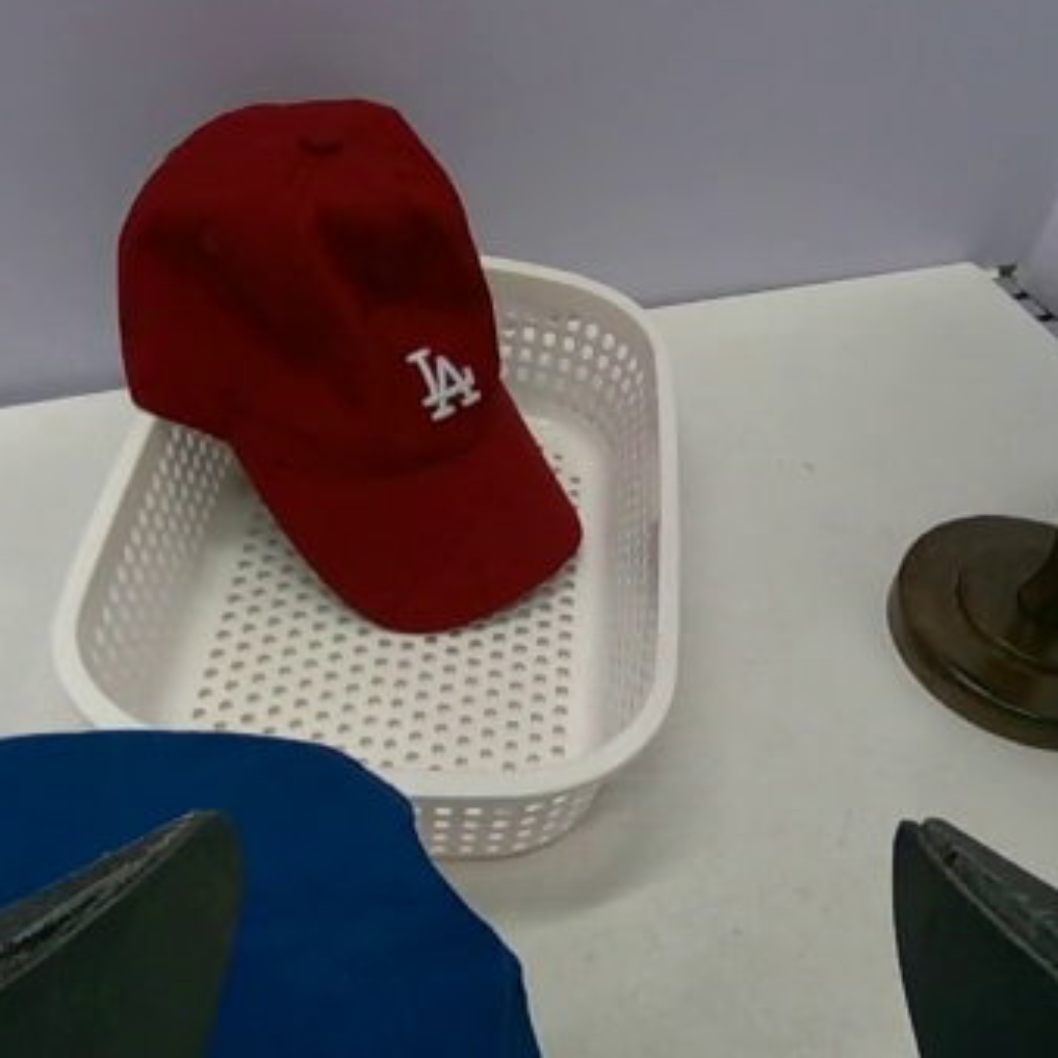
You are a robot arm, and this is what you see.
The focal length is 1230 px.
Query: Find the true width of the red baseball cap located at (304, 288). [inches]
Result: 5.9
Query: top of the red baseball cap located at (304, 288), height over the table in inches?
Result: 7.2
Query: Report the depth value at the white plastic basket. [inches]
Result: 22.5
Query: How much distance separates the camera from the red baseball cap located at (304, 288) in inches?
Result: 20.4
